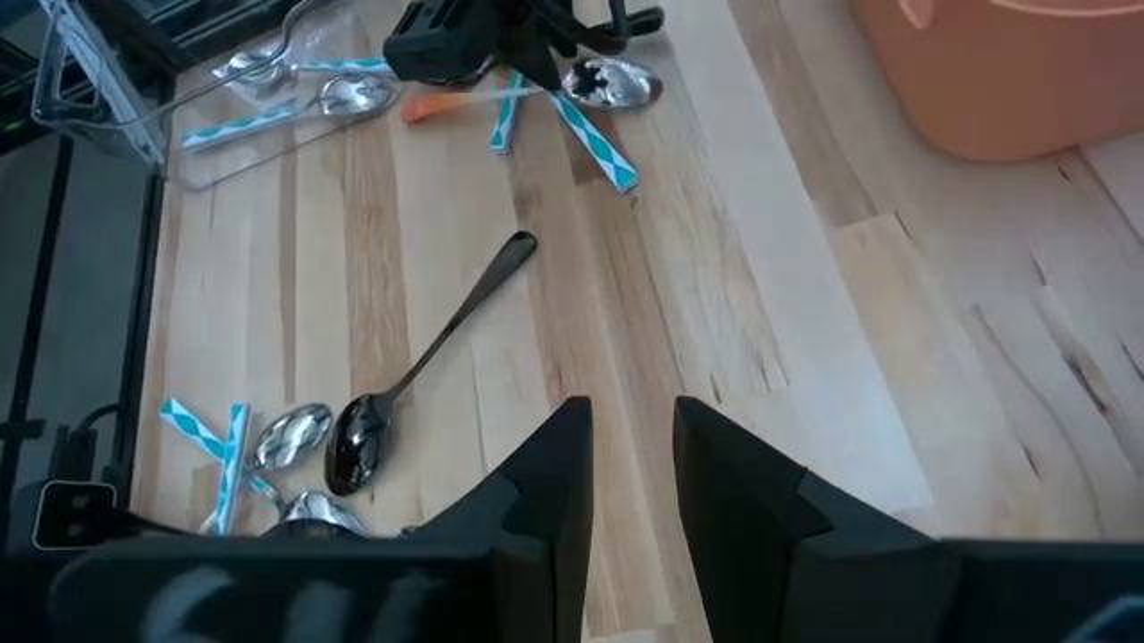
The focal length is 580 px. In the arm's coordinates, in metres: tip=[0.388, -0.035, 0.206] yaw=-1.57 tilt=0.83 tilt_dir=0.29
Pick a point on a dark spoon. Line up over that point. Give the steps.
Dark spoon: pixel (354, 447)
Spot straight below the gripper: (725, 524)
Error right in the image ~ -0.208 m
Error up in the image ~ 0.047 m
Image right, in the arm's axes = (cos(yaw), sin(yaw)) = (cos(-1.57), sin(-1.57)) = (0.001, -1.000)
Image up, in the arm's axes = (-sin(yaw), cos(yaw)) = (1.000, 0.001)
Move = error right * image right + error up * image up = -0.208 * (0.001, -1.000) + 0.047 * (1.000, 0.001) = (0.047, 0.208) m
Goal = tip + move = (0.388, -0.035) + (0.047, 0.208) = (0.435, 0.173) m
Length of the move = sqrt(0.047**2 + 0.208**2) = 0.213 m
Lined up to begin with (within 0.02 m)? 0.213 >= 0.02, so no
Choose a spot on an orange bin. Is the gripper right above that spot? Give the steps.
Orange bin: pixel (1014, 72)
Spot straight below the gripper: (725, 524)
Error right in the image ~ 0.140 m
Error up in the image ~ 0.162 m
Image right, in the arm's axes = (cos(yaw), sin(yaw)) = (cos(-1.57), sin(-1.57)) = (0.001, -1.000)
Image up, in the arm's axes = (-sin(yaw), cos(yaw)) = (1.000, 0.001)
Move = error right * image right + error up * image up = 0.140 * (0.001, -1.000) + 0.162 * (1.000, 0.001) = (0.162, -0.140) m
Goal = tip + move = (0.388, -0.035) + (0.162, -0.140) = (0.550, -0.175) m
Length of the move = sqrt(0.162**2 + (-0.140)**2) = 0.214 m
Lined up (within 0.02 m)? 0.214 >= 0.02, so no
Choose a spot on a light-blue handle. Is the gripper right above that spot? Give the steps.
Light-blue handle: pixel (614, 163)
Spot straight below the gripper: (725, 524)
Error right in the image ~ -0.045 m
Error up in the image ~ 0.216 m
Image right, in the arm's axes = (cos(yaw), sin(yaw)) = (cos(-1.57), sin(-1.57)) = (0.001, -1.000)
Image up, in the arm's axes = (-sin(yaw), cos(yaw)) = (1.000, 0.001)
Move = error right * image right + error up * image up = -0.045 * (0.001, -1.000) + 0.216 * (1.000, 0.001) = (0.216, 0.045) m
Goal = tip + move = (0.388, -0.035) + (0.216, 0.045) = (0.604, 0.010) m
Length of the move = sqrt(0.216**2 + 0.045**2) = 0.221 m
Lined up (within 0.02 m)? 0.221 >= 0.02, so no
